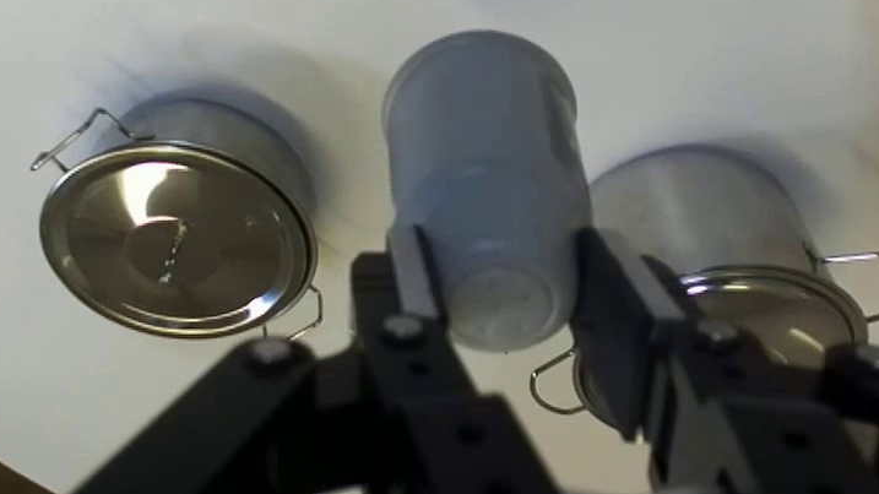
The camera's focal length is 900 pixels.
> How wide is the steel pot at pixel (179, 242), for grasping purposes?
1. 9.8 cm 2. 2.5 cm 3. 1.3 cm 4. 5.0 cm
1. 9.8 cm
